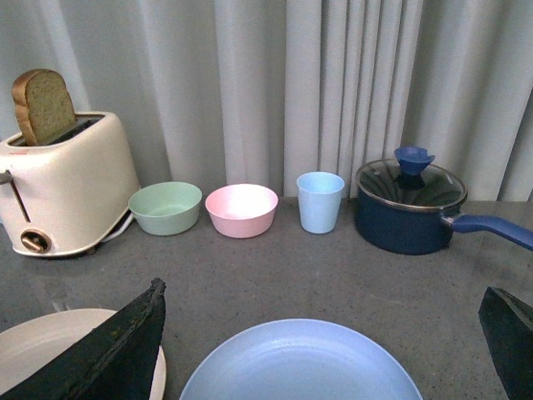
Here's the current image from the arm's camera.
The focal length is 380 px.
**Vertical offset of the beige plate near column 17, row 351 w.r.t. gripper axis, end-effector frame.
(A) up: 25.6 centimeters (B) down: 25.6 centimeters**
B

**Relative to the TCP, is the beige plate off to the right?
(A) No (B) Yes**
A

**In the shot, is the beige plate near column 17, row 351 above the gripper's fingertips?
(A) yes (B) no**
B

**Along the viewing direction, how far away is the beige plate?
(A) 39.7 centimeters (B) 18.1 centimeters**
A

